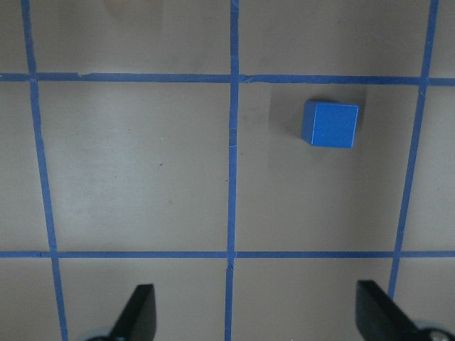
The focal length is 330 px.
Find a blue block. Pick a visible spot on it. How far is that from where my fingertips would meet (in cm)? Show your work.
Where the fingertips would meet: at (253, 289), depth ~ 16.0 cm
Blue block: at (329, 124), depth ~ 37.6 cm
Ahead = object depth - fingertip depth = 37.6 - 16.0 = 21.6 cm
Right of the fingertips ~ 10.3 cm
Down from the fingertips ~ -11.0 cm
Straight-line distance = sqrt(ahead**2 + right**2 + down**2) = sqrt(21.6**2 + 10.3**2 + (-11.0)**2) = 26.3 cm
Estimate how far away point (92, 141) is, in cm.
42.4
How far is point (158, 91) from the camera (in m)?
0.41
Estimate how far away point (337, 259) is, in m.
0.47
